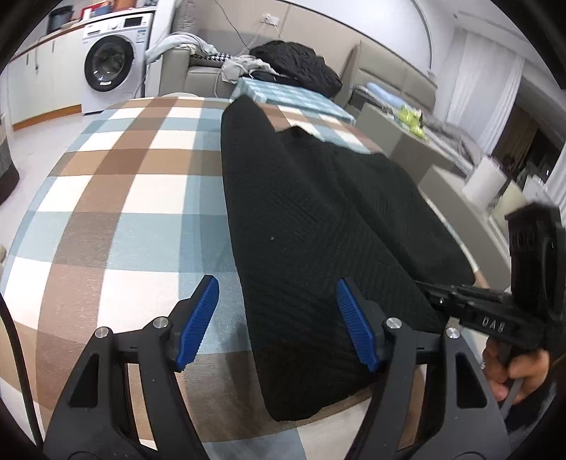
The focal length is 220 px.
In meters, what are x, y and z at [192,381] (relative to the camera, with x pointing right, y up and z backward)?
(-0.059, -0.113, -0.117)

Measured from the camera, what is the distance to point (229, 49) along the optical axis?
1754mm

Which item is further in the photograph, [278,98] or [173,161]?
[278,98]

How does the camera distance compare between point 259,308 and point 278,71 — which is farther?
point 278,71

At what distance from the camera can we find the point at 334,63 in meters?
2.26

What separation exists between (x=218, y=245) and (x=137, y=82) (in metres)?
2.26

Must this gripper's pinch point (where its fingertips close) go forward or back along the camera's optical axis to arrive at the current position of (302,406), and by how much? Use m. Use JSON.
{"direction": "back", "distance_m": 0.041}

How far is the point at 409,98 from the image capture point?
2.80 meters

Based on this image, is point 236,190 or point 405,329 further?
point 236,190

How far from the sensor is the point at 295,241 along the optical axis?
5.97 inches

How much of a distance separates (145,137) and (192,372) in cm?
36.3

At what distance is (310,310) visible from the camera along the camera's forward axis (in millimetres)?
118

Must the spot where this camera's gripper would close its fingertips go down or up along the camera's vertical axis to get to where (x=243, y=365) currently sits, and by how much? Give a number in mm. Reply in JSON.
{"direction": "down", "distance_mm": 72}

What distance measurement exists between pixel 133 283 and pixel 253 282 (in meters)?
0.11

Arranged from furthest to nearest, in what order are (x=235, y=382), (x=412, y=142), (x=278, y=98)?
(x=278, y=98), (x=412, y=142), (x=235, y=382)

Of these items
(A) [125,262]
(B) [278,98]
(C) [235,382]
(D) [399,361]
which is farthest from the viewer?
(B) [278,98]

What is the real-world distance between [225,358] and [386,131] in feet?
3.83

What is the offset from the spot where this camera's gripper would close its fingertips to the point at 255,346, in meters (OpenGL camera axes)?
(-0.012, -0.039, 0.016)

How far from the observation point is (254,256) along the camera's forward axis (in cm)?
14.5

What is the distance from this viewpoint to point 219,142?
1.160 feet

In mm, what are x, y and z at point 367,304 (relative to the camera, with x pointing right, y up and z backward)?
(41, -36, -86)

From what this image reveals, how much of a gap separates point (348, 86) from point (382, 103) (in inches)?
24.08

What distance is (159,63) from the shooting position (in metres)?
1.34

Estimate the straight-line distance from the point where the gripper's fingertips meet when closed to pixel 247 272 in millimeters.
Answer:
21

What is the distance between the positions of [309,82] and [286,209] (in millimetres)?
2033

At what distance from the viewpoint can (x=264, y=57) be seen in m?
1.60

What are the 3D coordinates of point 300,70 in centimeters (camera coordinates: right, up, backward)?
(22.9, 144.0, -168.0)
